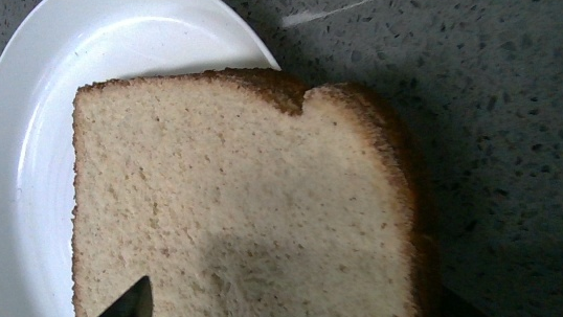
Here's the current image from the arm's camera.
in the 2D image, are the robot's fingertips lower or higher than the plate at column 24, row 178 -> lower
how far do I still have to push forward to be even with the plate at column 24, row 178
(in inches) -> around 4.2 inches
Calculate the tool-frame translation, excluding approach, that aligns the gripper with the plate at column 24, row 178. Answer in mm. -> left 117 millimetres, down 26 millimetres
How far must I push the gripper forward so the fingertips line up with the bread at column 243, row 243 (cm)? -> around 1.1 centimetres
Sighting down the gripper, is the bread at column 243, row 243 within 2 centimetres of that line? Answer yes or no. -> yes
